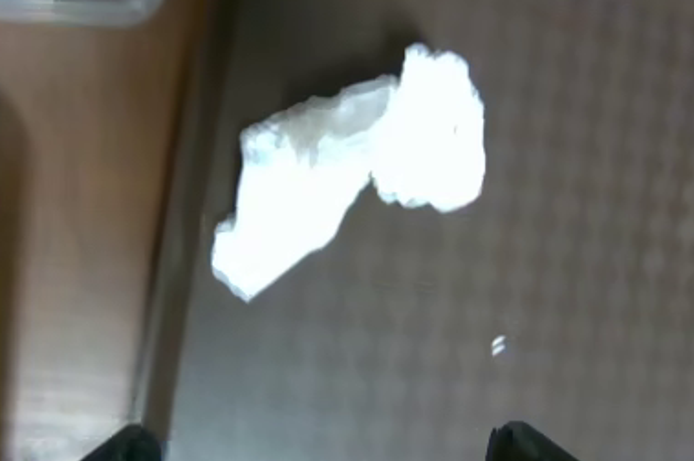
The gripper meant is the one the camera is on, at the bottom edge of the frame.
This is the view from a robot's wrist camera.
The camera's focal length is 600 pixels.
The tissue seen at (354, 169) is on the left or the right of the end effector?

Right.

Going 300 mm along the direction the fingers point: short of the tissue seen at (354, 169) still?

No.

